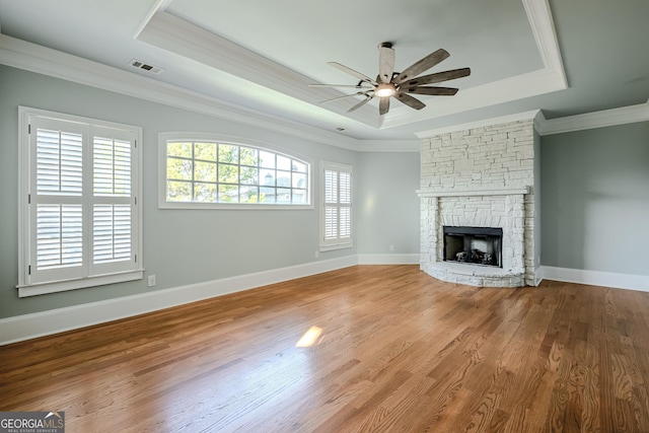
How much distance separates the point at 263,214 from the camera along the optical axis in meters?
5.08

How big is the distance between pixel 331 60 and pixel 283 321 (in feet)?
10.5

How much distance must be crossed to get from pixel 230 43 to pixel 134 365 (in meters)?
3.29

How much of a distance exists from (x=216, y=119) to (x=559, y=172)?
19.8ft

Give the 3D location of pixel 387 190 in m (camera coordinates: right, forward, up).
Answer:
(1.51, 7.04, 0.63)

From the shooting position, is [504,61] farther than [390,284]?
No

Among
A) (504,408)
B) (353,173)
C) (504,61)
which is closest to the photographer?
(504,408)

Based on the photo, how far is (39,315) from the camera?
118 inches

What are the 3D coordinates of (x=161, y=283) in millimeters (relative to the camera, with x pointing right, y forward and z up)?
(-2125, 3861, -874)

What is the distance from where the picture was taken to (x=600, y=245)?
505cm

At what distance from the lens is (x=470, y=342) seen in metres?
2.90

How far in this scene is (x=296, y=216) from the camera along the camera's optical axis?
566 cm

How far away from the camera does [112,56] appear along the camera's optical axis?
3.09 m

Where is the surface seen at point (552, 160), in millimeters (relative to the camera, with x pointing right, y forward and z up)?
(4223, 5484, 1034)

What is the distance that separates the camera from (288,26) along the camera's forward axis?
297 cm

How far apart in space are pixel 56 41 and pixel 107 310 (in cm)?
283

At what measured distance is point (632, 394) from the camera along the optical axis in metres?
2.06

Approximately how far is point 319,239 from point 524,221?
3.68 meters

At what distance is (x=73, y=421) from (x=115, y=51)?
321cm

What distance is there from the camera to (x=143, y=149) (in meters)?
3.70

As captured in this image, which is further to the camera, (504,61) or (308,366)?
(504,61)

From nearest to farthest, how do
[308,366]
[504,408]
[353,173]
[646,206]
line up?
[504,408]
[308,366]
[646,206]
[353,173]

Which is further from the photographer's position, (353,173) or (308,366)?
(353,173)
